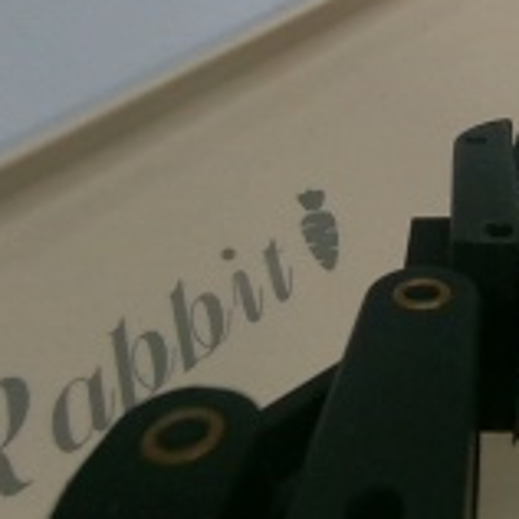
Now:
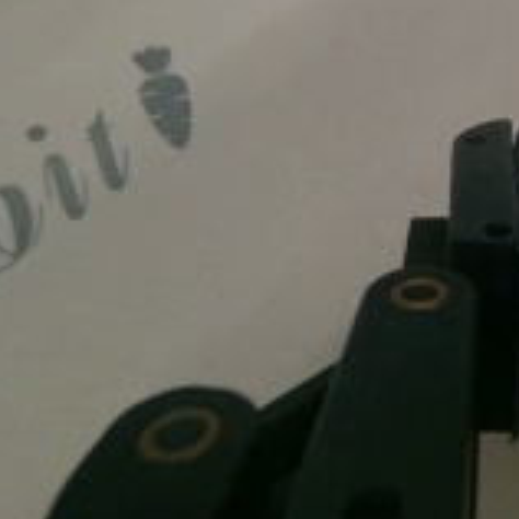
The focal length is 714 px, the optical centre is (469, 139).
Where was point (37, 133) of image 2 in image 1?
[229, 253]
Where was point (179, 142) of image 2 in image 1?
[328, 265]
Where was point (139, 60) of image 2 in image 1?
[301, 200]
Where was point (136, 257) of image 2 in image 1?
[296, 354]
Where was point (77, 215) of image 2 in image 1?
[255, 319]
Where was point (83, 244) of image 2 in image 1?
[259, 342]
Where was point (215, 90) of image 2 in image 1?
[355, 225]
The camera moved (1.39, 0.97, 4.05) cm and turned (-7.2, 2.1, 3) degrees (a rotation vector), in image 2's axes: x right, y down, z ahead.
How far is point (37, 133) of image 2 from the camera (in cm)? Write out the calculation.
In image 1: (229, 253)
Lens distortion: small
With the camera's turn undone = (229, 253) rotated by (7.2, -2.1, -3) degrees = (207, 176)
Disparity in x = 207 - 37 = 170 px
Pixels from centre = 207 - 469 = -262 px
Depth = (focal length × move right - pixels from centre × move ahead) / disparity = (714 × 1.39 - (-262) × 4.05) / 170 = (992.46 - (-1061.1)) / 170 = 2053.56 / 170 = 12.1 cm
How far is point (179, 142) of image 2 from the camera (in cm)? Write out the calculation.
In image 1: (328, 265)
Lens distortion: small
With the camera's turn undone = (328, 265) rotated by (7.2, -2.1, -3) degrees = (307, 182)
Disparity in x = 307 - 179 = 128 px
Pixels from centre = 307 - 469 = -162 px
Depth = (focal length × move right - pixels from centre × move ahead) / disparity = (714 × 1.39 - (-162) × 4.05) / 128 = (992.46 - (-656.1)) / 128 = 1648.56 / 128 = 12.9 cm
